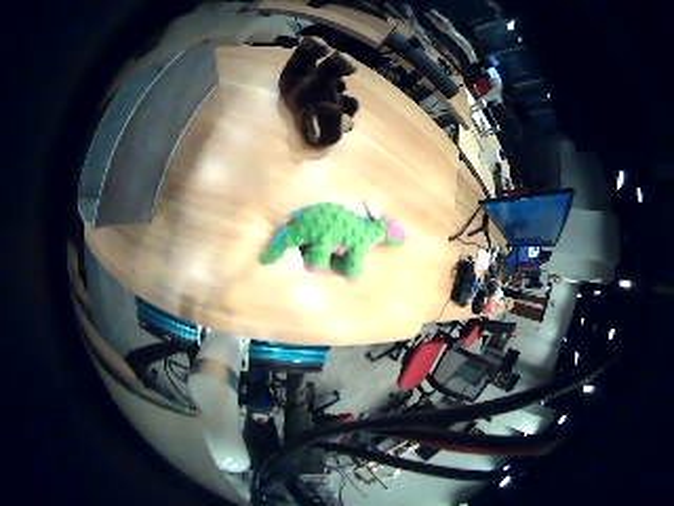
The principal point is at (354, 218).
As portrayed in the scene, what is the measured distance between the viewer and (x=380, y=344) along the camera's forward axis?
1.272 meters

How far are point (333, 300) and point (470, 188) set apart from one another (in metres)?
0.812

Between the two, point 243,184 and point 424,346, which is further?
point 424,346

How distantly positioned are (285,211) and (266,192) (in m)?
0.050

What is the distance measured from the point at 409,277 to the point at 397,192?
0.240m

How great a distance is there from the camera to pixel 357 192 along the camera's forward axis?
34.0 cm

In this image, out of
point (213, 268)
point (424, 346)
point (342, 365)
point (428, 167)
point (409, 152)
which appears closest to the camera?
point (213, 268)

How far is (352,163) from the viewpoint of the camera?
0.332m

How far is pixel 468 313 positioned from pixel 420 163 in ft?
3.075

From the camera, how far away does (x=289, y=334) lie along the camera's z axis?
0.284 meters

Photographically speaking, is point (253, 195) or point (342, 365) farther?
point (342, 365)

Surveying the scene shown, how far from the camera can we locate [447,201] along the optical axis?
1.620 ft

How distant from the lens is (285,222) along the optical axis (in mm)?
279

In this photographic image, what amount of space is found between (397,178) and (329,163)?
18.2cm

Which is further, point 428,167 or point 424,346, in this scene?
point 424,346

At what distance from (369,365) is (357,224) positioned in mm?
1678

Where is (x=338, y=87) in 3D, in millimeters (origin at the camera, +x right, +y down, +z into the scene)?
(-28, -309, 269)

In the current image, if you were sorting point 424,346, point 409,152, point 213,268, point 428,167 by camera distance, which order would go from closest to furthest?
point 213,268
point 409,152
point 428,167
point 424,346

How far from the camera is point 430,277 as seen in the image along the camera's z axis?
471mm

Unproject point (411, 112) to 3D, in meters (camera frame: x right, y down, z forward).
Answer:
(0.195, -0.370, 0.411)

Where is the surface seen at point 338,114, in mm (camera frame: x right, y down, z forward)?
(-22, -196, 234)

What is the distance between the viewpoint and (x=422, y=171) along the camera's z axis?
432mm

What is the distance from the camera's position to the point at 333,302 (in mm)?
328
